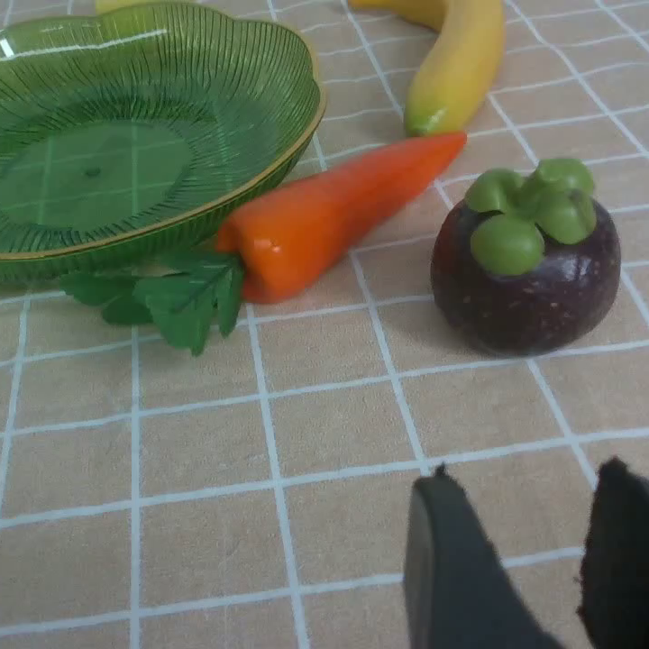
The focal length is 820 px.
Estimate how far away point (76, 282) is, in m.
0.328
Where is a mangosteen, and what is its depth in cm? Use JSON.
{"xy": [527, 251], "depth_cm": 26.6}
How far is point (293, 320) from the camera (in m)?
0.332
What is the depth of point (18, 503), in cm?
28.4
